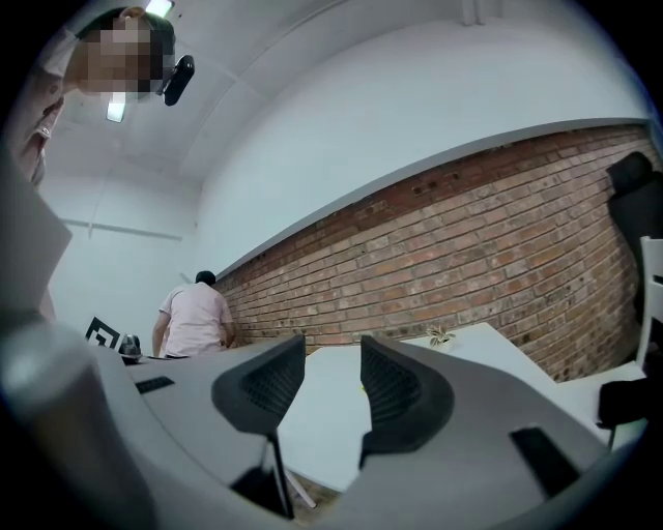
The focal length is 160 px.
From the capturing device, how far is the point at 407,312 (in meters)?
0.618

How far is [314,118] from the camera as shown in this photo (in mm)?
800

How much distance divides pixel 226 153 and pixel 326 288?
7.287 ft

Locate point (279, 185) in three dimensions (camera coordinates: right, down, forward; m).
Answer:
(-0.338, -0.483, 0.890)

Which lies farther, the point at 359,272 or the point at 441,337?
the point at 359,272

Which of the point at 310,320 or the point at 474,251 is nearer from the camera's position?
the point at 474,251

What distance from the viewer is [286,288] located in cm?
98.4

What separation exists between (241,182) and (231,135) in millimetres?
1080

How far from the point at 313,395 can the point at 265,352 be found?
1.493 feet

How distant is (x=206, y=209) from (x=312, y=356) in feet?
7.098

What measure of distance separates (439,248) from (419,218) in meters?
0.157

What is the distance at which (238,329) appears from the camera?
1288 mm

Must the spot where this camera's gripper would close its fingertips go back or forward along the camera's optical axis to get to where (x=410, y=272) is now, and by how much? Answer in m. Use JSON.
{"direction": "forward", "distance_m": 0.519}

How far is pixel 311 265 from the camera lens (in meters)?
0.895

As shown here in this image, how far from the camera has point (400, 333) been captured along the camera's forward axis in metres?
0.622

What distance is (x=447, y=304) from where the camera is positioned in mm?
539

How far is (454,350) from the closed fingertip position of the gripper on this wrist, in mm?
519

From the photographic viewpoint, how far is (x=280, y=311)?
100.3 centimetres

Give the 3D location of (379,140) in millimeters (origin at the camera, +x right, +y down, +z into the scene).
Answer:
(209, -554, 582)

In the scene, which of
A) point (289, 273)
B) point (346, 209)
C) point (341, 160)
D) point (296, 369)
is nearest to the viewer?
point (296, 369)

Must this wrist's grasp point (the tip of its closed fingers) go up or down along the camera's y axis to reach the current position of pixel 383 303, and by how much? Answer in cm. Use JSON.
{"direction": "down", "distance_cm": 13.2}

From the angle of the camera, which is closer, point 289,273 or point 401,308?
point 401,308

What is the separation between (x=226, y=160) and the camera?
4.938 feet

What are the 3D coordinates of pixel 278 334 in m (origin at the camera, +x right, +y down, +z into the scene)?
(-0.385, 0.505, 1.001)

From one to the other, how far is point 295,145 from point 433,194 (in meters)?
0.864

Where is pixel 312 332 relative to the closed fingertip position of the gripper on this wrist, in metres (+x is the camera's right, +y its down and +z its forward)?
(-0.115, 0.354, 0.750)

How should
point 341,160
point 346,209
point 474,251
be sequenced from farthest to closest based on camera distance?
1. point 346,209
2. point 341,160
3. point 474,251
